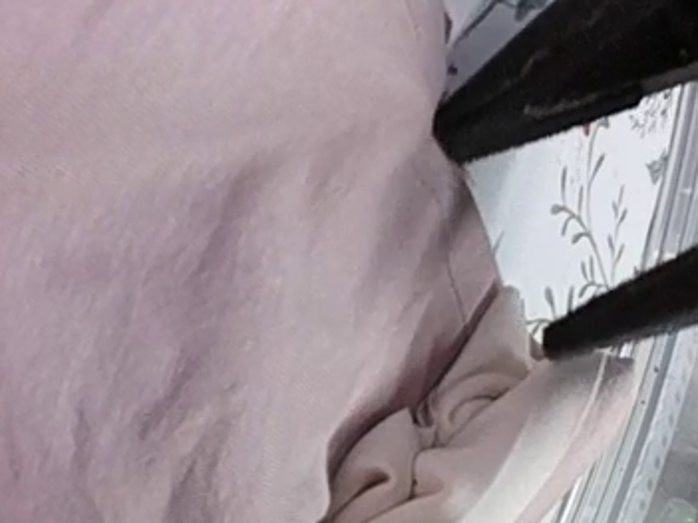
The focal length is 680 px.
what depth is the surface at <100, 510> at 6.0 cm
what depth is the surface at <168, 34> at 6.1 cm
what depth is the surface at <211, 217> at 7.0 cm
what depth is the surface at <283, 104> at 7.4 cm
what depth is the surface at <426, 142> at 10.0 cm
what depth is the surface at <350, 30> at 8.0 cm
